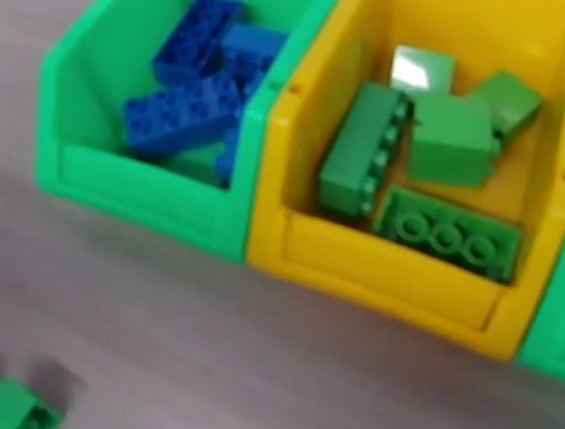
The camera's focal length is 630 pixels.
**The spot at (220,226) or the spot at (18,175), which one's closer?**
spot at (220,226)

**In the actual world, the spot at (73,32) is how far from the spot at (341,150) in cm? Roughly is fine.**
14

**Which of the spot at (202,6) or the spot at (489,260) is the shorter distance from the camera?**
spot at (489,260)

**At what distance from the camera does the spot at (341,150) appear in cm? Roughly is fine.**
29

**Give me the depth of the spot at (126,334). Measure in cm. Roughly is fine.**
29

**Depth estimate for the spot at (73,32), please. Measure in cm. Roughly is fine.**
29

**In three-dimensional space, how far apart are the spot at (18,175) and the spot at (202,6) in cm? Roughly is fine.**
15

